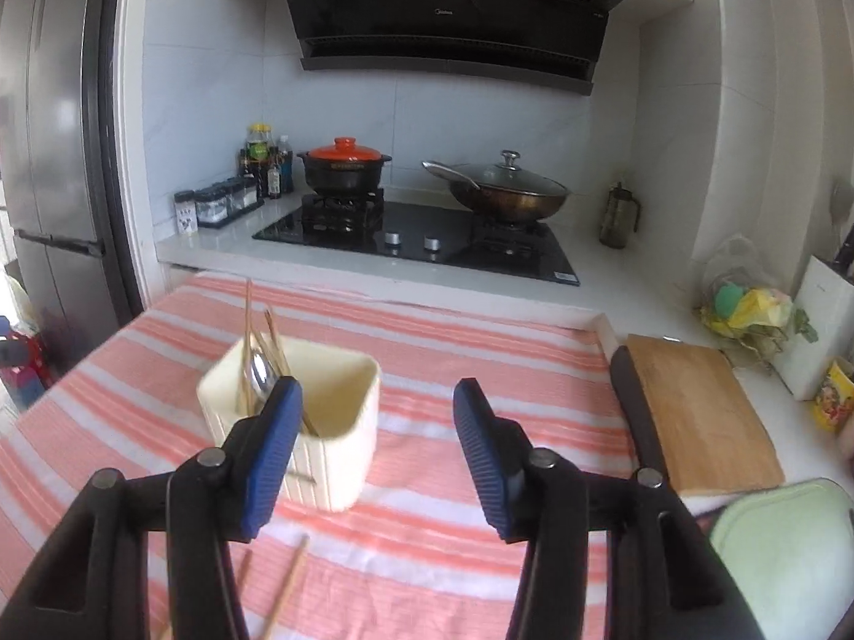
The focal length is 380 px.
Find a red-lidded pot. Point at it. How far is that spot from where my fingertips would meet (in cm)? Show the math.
Where the fingertips would meet: at (379, 388), depth ≈ 12.9 cm
Red-lidded pot: at (343, 168), depth ≈ 89.1 cm
Ahead = object depth − fingertip depth = 89.1 − 12.9 = 76.2 cm
Right of the fingertips ≈ -8.1 cm
Down from the fingertips ≈ -31.9 cm
Straight-line distance = √(ahead² + right² + down²) = √(76.2² + (-8.1)² + (-31.9)²) = 83.0 cm
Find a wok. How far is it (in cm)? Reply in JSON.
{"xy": [506, 193], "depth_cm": 75.5}
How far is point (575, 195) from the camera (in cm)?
106.4
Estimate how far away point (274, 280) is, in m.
0.775
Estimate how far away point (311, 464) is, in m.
0.305
